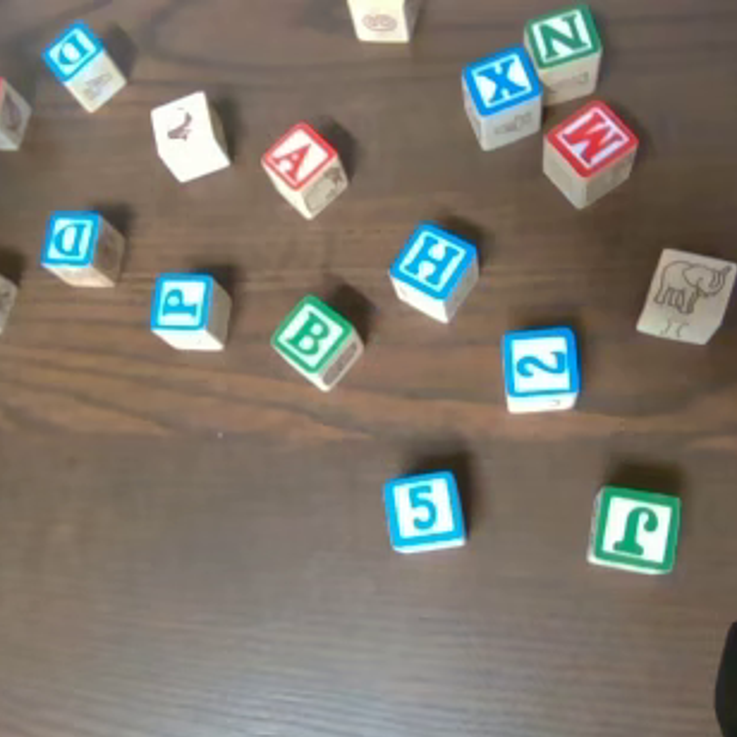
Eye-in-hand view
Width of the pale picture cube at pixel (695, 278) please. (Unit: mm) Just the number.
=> 30
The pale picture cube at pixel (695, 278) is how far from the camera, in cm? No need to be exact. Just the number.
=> 32
